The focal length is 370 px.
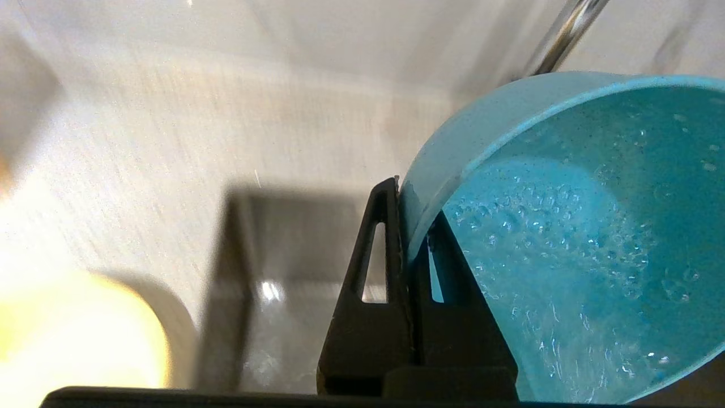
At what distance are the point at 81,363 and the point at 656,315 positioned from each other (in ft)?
1.02

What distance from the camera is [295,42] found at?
0.35 metres

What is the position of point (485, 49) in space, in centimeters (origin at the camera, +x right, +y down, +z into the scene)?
(12.5, -16.3, 37.4)

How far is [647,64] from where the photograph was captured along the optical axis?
38.3 centimetres

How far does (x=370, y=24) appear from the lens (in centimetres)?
34.6

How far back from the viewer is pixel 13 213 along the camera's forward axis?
271 millimetres

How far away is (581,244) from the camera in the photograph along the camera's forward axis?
0.510 ft

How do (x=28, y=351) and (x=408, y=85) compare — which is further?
(x=408, y=85)

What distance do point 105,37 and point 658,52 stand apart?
543mm

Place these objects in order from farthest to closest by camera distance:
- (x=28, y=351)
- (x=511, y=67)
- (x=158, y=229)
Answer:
(x=511, y=67) → (x=158, y=229) → (x=28, y=351)

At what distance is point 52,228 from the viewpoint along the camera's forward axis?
274mm

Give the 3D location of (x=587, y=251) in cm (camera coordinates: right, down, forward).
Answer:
(9.6, 1.8, 15.5)

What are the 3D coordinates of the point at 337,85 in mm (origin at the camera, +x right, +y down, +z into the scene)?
(-27, -131, 391)

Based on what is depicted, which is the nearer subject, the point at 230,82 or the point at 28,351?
the point at 28,351

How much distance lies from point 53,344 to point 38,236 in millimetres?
89

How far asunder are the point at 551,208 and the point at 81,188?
0.34 metres

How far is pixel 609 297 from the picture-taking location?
0.484 feet

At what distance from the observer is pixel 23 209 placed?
0.902ft

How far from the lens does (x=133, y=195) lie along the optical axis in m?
0.31

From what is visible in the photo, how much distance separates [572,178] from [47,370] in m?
0.31

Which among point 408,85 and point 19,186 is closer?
point 19,186

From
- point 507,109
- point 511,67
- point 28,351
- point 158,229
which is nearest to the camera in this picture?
point 507,109
